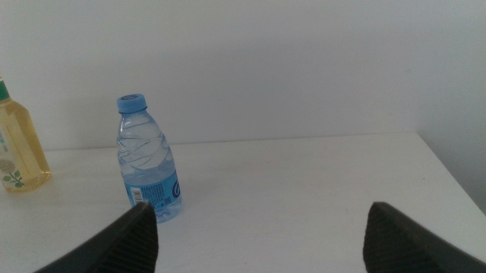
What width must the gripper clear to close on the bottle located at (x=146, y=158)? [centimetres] 6.2
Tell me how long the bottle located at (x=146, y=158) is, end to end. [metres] 0.163
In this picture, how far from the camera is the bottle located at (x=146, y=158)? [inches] 16.0
